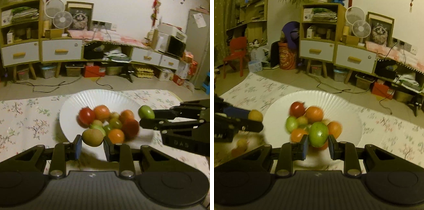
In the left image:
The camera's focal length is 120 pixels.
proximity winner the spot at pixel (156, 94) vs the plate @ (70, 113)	plate @ (70, 113)
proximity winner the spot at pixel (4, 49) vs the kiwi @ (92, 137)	kiwi @ (92, 137)
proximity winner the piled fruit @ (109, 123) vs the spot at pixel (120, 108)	piled fruit @ (109, 123)
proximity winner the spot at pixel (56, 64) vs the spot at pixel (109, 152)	spot at pixel (109, 152)
